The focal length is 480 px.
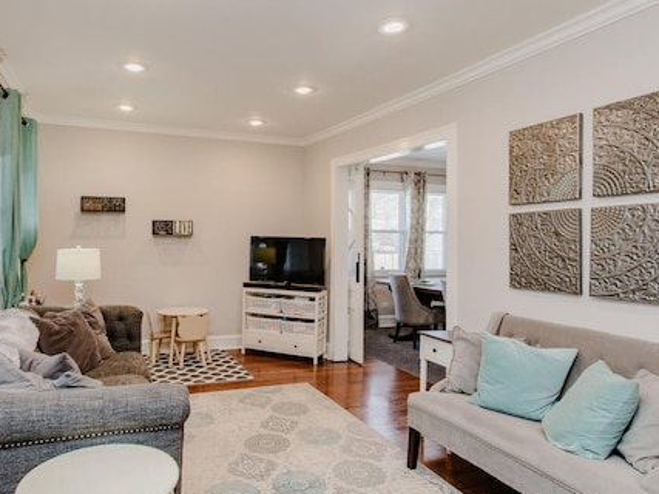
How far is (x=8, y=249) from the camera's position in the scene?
3140 mm

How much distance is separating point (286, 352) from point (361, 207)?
1807 mm

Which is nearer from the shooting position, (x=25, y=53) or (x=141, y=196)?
(x=25, y=53)

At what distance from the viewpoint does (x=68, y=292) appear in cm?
464

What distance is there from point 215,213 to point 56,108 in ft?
6.50

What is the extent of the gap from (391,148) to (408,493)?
280 centimetres

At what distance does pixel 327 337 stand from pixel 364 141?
7.17 ft

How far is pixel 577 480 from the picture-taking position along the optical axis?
2.02 meters

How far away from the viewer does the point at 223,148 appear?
5.46m

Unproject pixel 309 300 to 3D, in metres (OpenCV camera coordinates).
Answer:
(-0.24, 0.57, 5.11)

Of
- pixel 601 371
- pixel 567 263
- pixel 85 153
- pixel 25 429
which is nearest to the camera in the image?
pixel 25 429

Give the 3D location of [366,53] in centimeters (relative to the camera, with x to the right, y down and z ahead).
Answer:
(23, -127, 316)

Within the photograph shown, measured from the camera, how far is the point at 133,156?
16.4ft

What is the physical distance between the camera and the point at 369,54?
10.5 feet

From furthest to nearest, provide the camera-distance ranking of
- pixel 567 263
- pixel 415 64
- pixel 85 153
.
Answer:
pixel 85 153 > pixel 415 64 > pixel 567 263

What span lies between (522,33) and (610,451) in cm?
224

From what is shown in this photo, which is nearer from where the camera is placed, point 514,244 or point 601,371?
point 601,371

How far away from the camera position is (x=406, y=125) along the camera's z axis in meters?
4.18

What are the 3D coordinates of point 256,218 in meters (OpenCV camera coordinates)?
(-0.90, -0.35, 5.70)

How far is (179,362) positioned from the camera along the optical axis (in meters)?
4.75

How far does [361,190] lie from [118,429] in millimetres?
4174

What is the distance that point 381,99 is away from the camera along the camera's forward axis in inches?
166

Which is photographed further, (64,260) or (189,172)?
(189,172)
